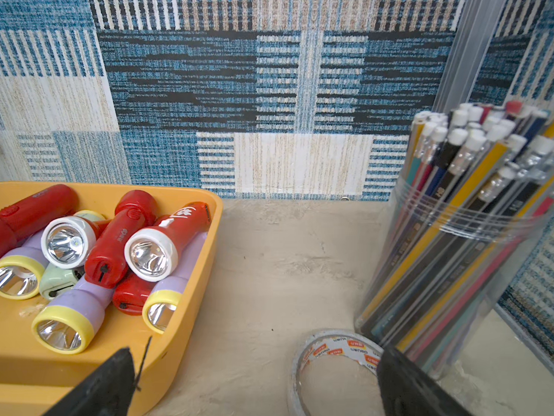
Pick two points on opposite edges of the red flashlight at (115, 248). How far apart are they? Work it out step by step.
Physical size: about 12.0 cm
Endpoints: (96, 284), (146, 192)
Size in the image = sqrt((146 - 96)^2 + (284 - 192)^2) = 105 px
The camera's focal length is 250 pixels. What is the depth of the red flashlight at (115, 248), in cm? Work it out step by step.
Distance from the camera = focal length * physical size / size in the image = 250 * 12.0 / 105 = 28.6 cm
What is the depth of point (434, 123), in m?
0.15
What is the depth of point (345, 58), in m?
0.41
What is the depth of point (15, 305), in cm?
26.7
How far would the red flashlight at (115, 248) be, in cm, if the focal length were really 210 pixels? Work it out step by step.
Distance from the camera = focal length * physical size / size in the image = 210 * 12.0 / 105 = 24.0 cm
